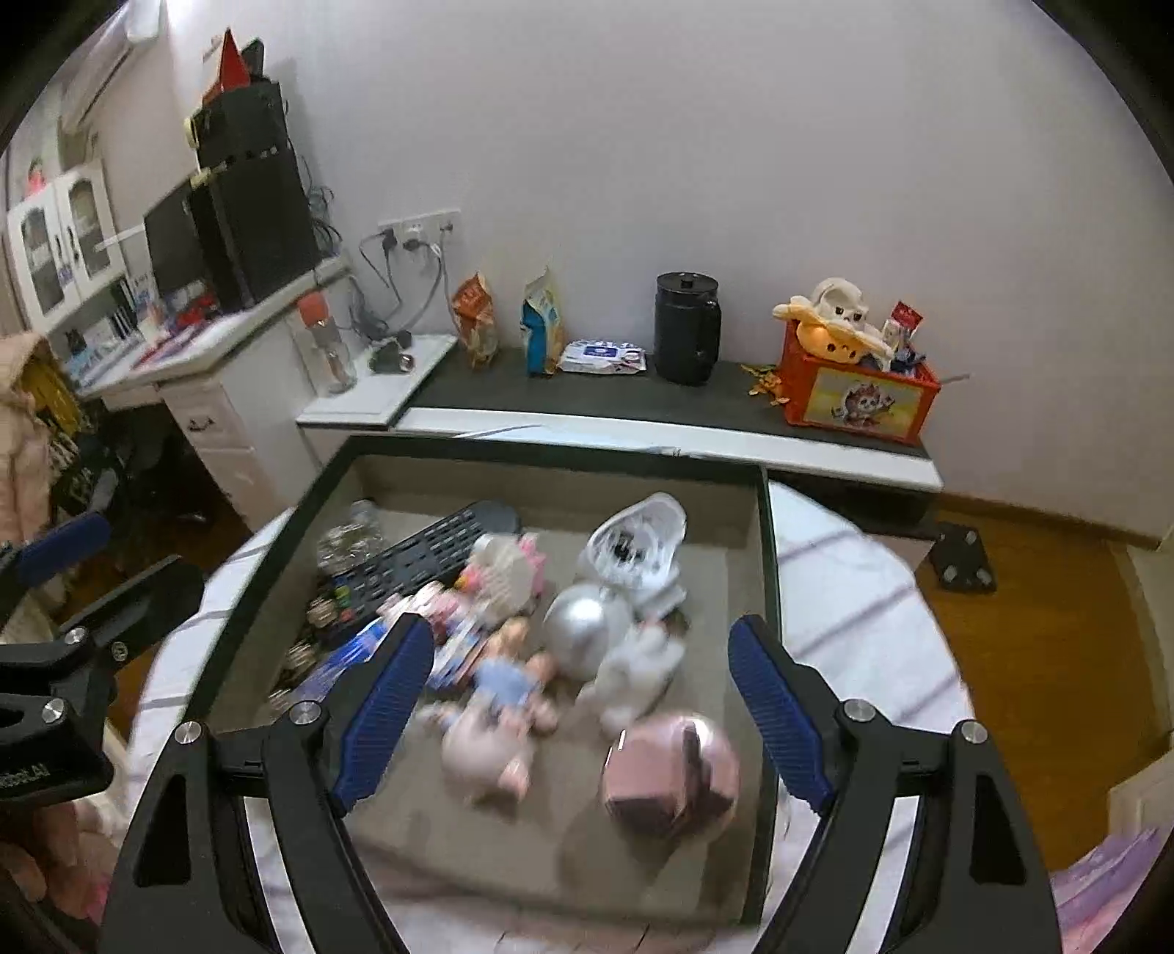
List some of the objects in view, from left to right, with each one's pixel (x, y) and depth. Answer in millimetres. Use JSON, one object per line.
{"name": "clear glass jar", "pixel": [353, 543], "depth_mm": 292}
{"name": "black remote control", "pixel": [439, 552], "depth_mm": 263}
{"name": "blue snack bag", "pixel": [543, 332], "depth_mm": 929}
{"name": "gray storage bin", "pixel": [560, 850], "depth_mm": 160}
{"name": "silver metal ball", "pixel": [584, 621], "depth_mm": 198}
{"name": "white plush toy", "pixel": [633, 674], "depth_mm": 173}
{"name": "pink round container", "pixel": [668, 775], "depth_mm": 123}
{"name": "black pitcher", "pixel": [688, 312], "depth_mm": 821}
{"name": "red toy box", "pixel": [853, 398], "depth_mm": 766}

